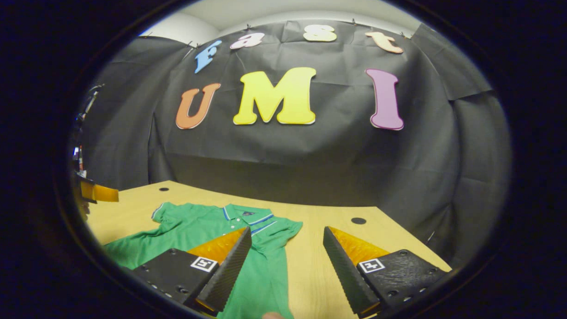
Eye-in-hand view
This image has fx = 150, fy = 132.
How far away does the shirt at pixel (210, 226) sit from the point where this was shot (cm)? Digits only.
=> 32.5
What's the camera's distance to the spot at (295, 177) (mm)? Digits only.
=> 547
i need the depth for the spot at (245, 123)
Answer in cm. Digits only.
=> 58.1
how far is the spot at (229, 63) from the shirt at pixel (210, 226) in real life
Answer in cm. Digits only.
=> 91.0
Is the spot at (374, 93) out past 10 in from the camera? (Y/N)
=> Y.
